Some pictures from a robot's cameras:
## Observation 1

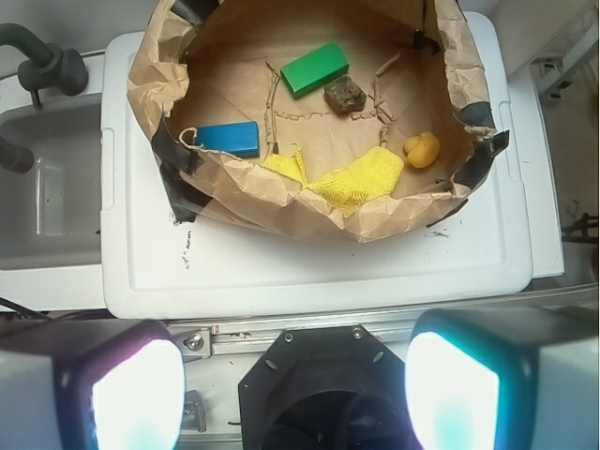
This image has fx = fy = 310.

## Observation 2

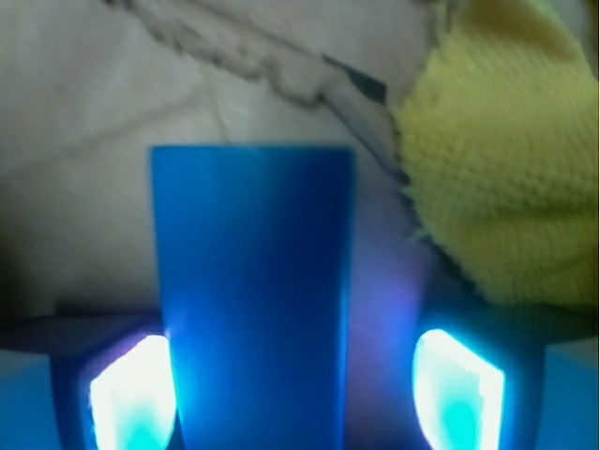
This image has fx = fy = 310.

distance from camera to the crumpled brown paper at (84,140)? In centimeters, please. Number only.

5.8

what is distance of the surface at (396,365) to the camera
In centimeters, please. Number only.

6.8

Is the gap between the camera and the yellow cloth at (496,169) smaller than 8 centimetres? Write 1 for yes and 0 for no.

1

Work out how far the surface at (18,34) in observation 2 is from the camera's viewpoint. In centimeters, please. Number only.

5.4

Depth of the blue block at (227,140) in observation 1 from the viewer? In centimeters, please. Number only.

28.5

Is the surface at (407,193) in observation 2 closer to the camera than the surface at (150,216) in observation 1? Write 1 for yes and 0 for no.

1

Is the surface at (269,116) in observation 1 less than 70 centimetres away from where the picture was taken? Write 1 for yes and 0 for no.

1

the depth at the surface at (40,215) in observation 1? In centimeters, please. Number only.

30.7

